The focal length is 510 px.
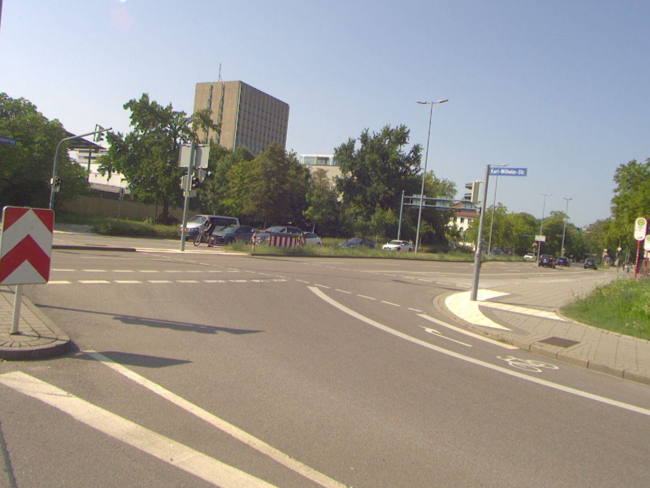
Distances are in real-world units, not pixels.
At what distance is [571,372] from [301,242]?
811 inches

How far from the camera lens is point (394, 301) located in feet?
41.0

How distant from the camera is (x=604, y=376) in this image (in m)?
7.71

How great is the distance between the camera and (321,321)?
8.81 m

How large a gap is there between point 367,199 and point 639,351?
70184 millimetres

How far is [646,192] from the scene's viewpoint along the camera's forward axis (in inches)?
2174

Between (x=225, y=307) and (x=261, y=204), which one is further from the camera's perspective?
(x=261, y=204)

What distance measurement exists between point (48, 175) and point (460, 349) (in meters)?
37.5

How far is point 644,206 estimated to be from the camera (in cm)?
5478

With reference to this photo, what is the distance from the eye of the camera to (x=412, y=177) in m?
79.5

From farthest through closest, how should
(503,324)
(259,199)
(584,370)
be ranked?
(259,199) → (503,324) → (584,370)

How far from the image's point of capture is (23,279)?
5.14 metres

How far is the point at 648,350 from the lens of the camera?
957cm

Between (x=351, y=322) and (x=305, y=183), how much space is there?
66.5m

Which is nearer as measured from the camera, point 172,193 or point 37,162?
point 37,162

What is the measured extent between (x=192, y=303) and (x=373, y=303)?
439 cm

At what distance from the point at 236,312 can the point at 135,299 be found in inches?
67.7

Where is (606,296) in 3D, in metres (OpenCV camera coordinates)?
(7.41, 1.33, 13.75)

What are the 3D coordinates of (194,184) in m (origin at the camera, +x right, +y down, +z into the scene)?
(-5.60, -2.44, 21.74)

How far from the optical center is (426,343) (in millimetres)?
8317

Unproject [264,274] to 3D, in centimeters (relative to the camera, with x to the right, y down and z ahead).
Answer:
(-177, 84, 1481)

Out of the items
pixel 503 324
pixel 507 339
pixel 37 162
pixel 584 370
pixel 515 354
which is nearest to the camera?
pixel 584 370
